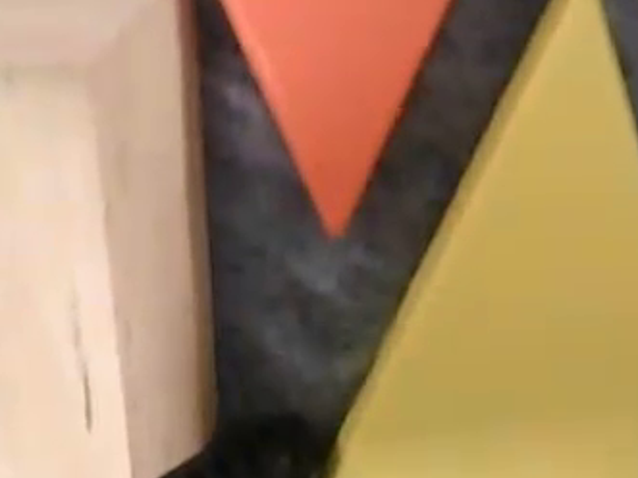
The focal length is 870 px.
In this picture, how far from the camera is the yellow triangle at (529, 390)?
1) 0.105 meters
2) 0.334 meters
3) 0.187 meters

1

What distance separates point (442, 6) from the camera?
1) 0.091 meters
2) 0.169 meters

1

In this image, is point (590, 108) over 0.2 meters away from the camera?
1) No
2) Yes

1

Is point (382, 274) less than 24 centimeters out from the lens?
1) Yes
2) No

1

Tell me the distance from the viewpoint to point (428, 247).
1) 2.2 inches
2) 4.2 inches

2

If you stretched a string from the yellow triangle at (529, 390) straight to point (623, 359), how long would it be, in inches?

0.5 inches.

